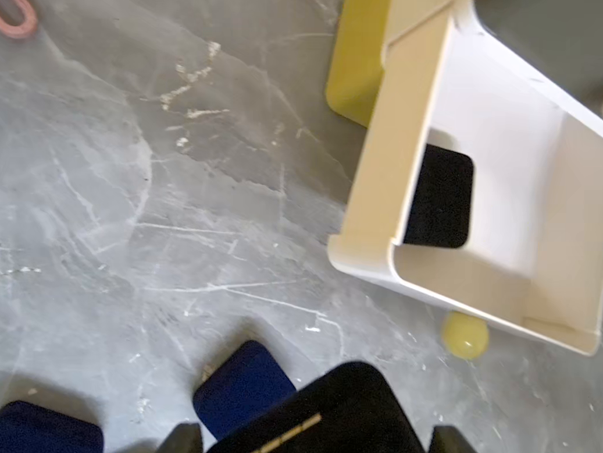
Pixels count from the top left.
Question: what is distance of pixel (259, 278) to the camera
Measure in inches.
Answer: around 11.5in

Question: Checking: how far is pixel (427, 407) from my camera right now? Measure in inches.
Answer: around 14.4in

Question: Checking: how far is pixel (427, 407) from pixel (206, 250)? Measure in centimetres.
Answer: around 25.1cm

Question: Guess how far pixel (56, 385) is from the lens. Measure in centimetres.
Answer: around 23.3cm

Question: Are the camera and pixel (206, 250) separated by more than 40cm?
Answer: no

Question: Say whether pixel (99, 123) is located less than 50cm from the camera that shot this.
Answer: yes

